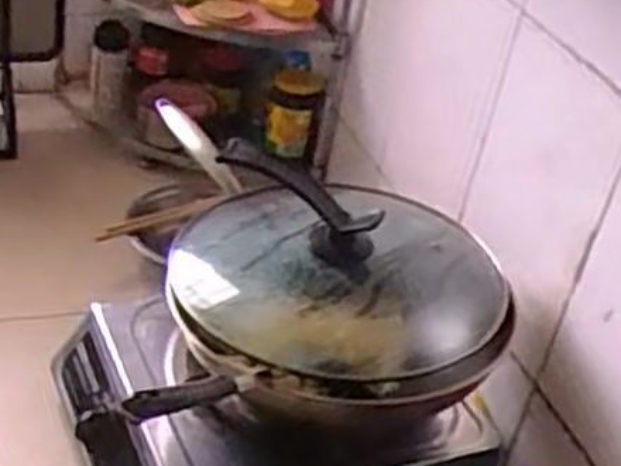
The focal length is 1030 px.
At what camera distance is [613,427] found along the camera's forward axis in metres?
0.92

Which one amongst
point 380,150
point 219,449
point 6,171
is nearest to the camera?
point 219,449

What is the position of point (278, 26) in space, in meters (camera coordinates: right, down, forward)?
(-0.043, -0.278, 1.393)

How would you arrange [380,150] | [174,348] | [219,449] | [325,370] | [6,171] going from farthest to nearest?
[6,171]
[380,150]
[174,348]
[219,449]
[325,370]

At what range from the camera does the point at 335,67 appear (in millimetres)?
1405

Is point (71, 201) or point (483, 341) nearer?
point (483, 341)

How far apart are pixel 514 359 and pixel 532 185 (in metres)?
0.17

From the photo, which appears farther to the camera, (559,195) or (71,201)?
(71,201)

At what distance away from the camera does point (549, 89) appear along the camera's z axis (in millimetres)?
994

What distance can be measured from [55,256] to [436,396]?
595 mm

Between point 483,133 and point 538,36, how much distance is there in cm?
12.1

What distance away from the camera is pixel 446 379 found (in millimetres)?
877

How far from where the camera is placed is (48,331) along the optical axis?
118.6cm

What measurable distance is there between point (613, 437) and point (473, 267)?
192 mm

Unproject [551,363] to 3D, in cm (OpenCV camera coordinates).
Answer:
(22.2, 12.2, 99.4)

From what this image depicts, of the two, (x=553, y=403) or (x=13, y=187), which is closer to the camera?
(x=553, y=403)

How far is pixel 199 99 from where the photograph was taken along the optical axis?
1526 mm

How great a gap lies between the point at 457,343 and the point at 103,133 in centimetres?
80.7

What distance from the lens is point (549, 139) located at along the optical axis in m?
1.02

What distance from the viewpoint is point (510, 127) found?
3.435 ft

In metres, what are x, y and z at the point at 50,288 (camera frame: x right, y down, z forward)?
(-0.315, 0.068, 1.221)

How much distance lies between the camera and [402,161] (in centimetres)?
131.7

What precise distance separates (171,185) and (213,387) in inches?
26.88
